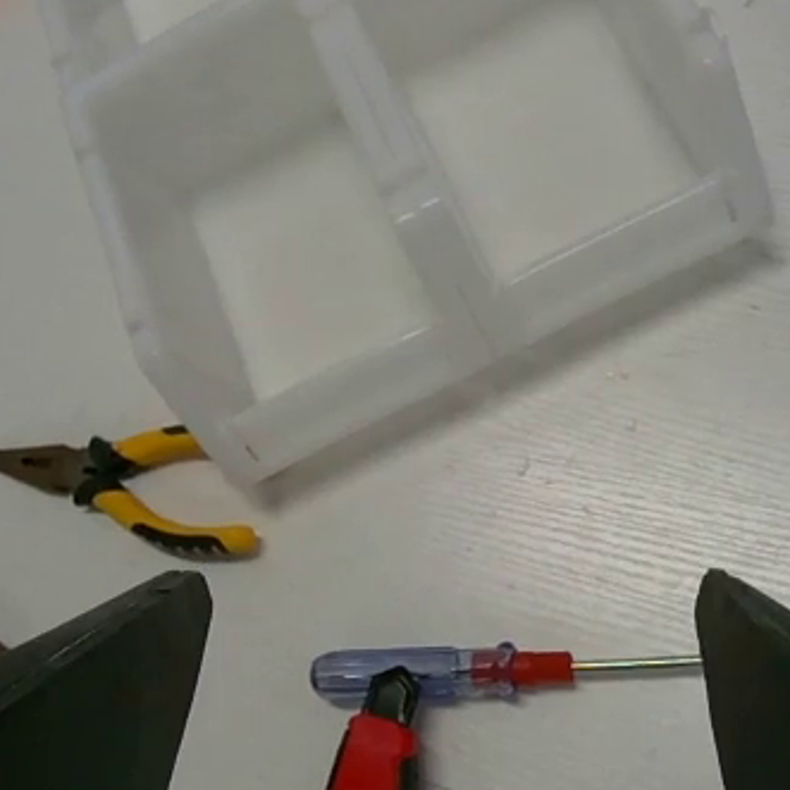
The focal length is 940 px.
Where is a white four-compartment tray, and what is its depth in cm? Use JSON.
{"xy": [385, 144], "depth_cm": 34.7}
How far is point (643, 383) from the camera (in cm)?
37.9
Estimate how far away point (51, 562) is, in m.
0.43
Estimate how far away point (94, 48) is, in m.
0.44
